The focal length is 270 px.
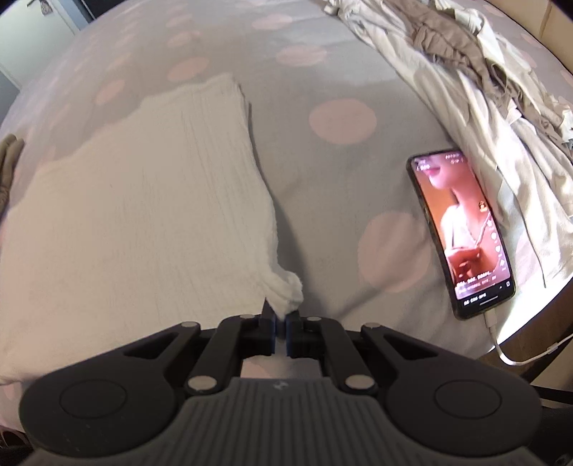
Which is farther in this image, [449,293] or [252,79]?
[252,79]

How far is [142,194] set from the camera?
0.274 metres

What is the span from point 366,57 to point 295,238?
0.292 metres

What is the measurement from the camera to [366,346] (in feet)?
0.263

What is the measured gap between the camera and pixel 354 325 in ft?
0.664

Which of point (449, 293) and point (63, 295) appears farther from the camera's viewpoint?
point (63, 295)

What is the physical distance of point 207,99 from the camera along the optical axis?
312 millimetres

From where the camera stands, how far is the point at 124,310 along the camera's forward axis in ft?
0.767

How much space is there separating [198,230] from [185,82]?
0.259 metres

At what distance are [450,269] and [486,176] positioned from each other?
107 mm

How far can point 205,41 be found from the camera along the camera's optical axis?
0.394 m

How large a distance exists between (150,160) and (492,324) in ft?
1.318

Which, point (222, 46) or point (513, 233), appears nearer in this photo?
point (513, 233)

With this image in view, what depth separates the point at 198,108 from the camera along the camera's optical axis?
308 millimetres

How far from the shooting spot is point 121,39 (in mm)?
538

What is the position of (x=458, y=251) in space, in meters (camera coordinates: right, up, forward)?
(0.153, -0.006, 0.198)

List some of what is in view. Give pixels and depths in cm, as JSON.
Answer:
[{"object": "lit phone", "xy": [462, 229], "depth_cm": 20.3}]

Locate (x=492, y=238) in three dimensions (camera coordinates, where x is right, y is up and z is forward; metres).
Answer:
(0.194, 0.005, 0.194)
